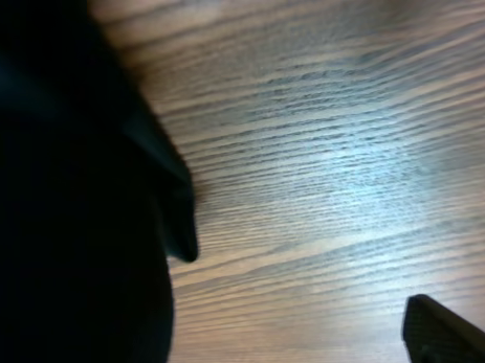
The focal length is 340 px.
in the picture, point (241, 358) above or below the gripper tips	below
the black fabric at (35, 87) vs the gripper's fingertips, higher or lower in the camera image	higher
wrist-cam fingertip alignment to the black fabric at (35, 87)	left 10.0cm, up 5.1cm
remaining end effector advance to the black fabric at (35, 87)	6.6cm
